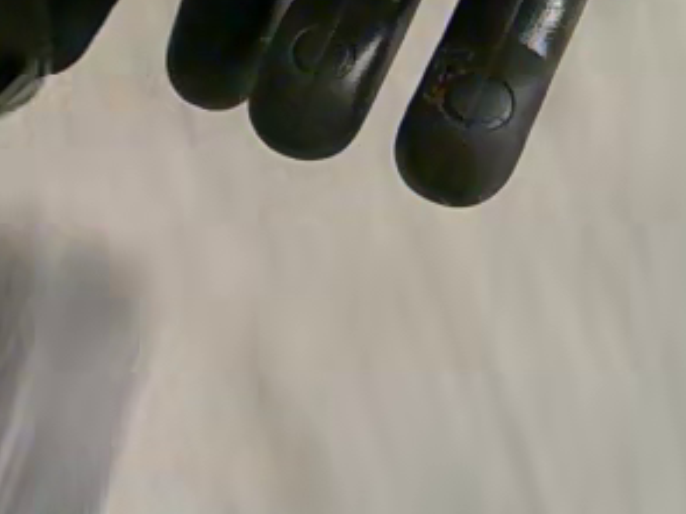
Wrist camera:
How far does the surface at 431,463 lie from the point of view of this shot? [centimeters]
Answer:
61.6 centimeters.
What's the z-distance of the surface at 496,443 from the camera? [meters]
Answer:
0.614 meters.
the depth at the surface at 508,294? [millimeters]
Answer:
610 millimeters.
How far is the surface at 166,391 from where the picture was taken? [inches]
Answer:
24.5 inches.
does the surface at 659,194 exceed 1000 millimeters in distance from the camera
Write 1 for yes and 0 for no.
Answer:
0
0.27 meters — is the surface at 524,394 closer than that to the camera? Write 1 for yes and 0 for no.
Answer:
0
